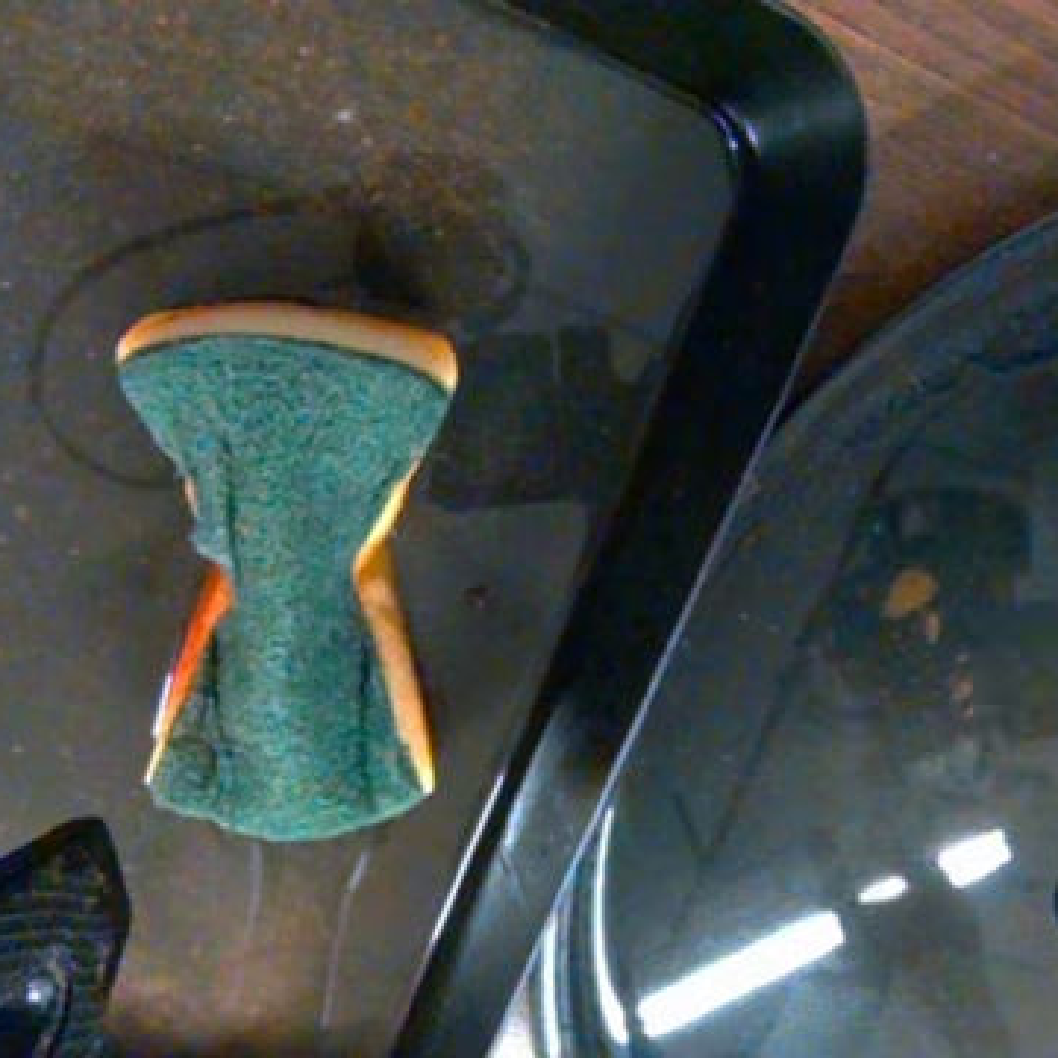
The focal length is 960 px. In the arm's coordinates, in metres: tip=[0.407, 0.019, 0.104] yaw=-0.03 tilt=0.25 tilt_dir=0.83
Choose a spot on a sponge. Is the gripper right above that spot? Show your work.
Sponge: at (283, 574)
Going straight down, the gripper lands at: (511, 549)
Offset right in the image ≈ -0.040 m
Offset up in the image ≈ 0.008 m (measured in the arm's xy plane; from this camera angle, the point appears below the landing spot)
Image right, in the arm's axes = (cos(yaw), sin(yaw)) = (cos(-0.03), sin(-0.03)) = (1.000, -0.030)
Image up, in the arm's axes = (-sin(yaw), cos(yaw)) = (0.030, 1.000)
Move = offset right · image right + offset up · image up = -0.040 · (1.000, -0.030) + 0.008 · (0.030, 1.000) = (-0.040, 0.009) m
Goal = tip + move = (0.407, 0.019) + (-0.040, 0.009) = (0.367, 0.028) m
Length of the move = √((-0.040)² + 0.009²) = 0.041 m
Lined up (within 0.02 m)? 0.041 ≥ 0.02, so no
